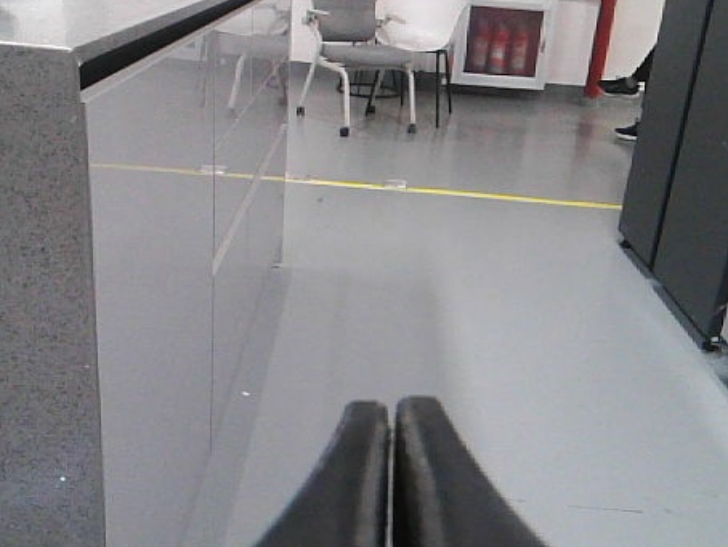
Prompt: Can you measure pixel (645, 201) to pixel (202, 416)?
Options: 197 centimeters | 105 centimeters
Response: 197 centimeters

Prompt: Depth to pixel (202, 416), please.
Options: 134 centimeters | 87 centimeters
Response: 134 centimeters

Prompt: What's the depth of pixel (701, 64) in this frame?
Options: 237 centimeters | 613 centimeters | 985 centimeters | 381 centimeters
Response: 237 centimeters

Prompt: From where the camera is, is pixel (108, 443) the more distant one compared to pixel (199, 111)?
Options: No | Yes
Response: No

Prompt: Less than 350 centimeters from the camera: is that where pixel (695, 494) is?
Options: No | Yes
Response: Yes

Prompt: Depth estimate for pixel (396, 287), please.
Options: 156 centimeters | 249 centimeters
Response: 249 centimeters

Prompt: What's the distance to pixel (645, 201) from the camera position?
Options: 277 centimeters | 172 centimeters
Response: 277 centimeters

